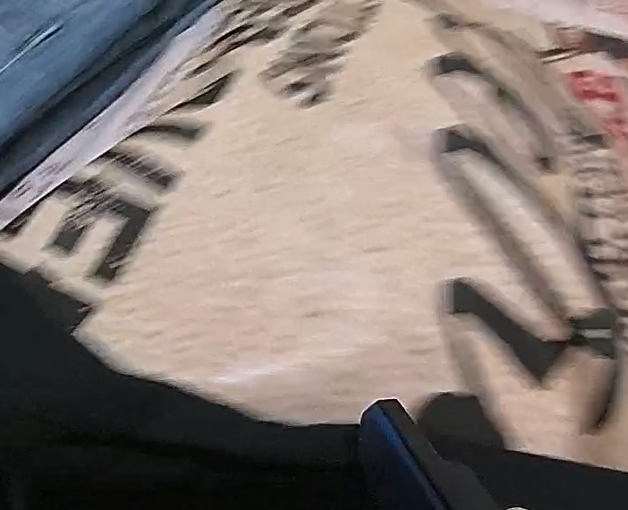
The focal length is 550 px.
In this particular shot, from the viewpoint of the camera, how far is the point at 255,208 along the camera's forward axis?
154 mm

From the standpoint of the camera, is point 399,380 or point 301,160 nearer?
point 399,380

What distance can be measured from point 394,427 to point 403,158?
9.2 centimetres

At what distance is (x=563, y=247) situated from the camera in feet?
0.544

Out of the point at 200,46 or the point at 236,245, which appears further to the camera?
the point at 200,46

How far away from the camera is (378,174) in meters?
0.165

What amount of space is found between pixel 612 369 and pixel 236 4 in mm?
233

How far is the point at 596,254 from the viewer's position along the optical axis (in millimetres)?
171

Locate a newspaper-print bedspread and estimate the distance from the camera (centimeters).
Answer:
(362, 228), 15.6 centimeters

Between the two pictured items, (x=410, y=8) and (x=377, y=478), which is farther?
(x=410, y=8)

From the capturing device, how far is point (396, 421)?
0.103 m

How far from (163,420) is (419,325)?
0.072 meters

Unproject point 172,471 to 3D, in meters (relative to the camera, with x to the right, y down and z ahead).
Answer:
(-0.029, 0.046, 0.109)

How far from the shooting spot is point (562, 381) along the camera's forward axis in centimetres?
14.8

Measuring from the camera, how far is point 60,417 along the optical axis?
106 mm

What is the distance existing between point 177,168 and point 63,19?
0.456 ft

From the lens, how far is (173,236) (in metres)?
0.147

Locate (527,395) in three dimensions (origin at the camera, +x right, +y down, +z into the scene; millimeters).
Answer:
(63, 38, 146)
